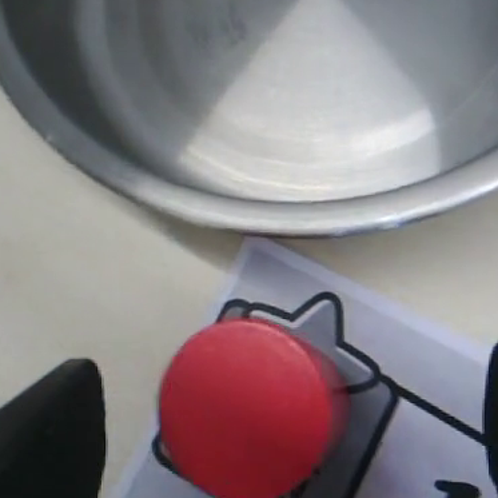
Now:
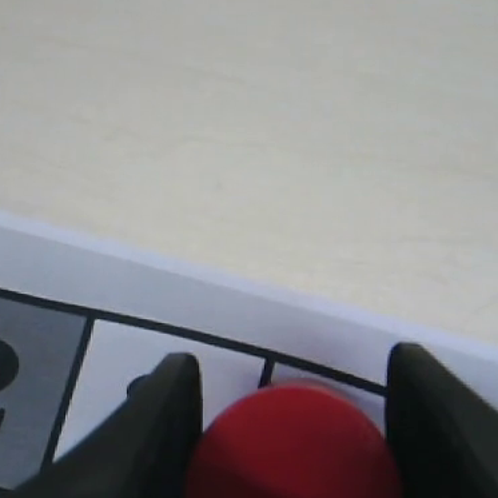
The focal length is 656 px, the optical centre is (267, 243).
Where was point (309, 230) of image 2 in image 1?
out of view
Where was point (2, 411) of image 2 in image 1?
out of view
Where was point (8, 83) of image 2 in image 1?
out of view
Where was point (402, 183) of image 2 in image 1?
out of view
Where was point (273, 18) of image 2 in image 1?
out of view
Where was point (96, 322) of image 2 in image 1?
out of view
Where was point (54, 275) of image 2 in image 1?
out of view
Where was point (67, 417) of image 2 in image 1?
out of view
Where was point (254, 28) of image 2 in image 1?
out of view
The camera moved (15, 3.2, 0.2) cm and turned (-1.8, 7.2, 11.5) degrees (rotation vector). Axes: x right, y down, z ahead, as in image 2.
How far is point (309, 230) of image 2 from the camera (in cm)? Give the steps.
Match in image 1: out of view, so can't triangulate
Depth by eye ≈ 16.2 cm
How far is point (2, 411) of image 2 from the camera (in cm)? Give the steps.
Match in image 1: out of view, so can't triangulate
Depth by eye ≈ 16.1 cm
